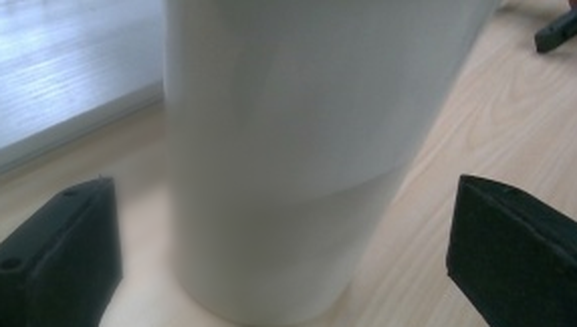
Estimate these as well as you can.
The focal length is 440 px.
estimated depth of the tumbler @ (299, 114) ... 10.0 centimeters
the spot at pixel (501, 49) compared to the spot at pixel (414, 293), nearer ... the spot at pixel (414, 293)
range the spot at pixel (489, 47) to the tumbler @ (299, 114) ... 34.7 centimeters
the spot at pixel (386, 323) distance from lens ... 17.5 centimeters
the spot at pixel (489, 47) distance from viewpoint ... 39.2 centimeters
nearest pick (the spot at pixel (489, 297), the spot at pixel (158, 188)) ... the spot at pixel (489, 297)
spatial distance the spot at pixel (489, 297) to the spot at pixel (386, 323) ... 9.3 centimeters
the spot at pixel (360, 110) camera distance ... 10.0 centimeters
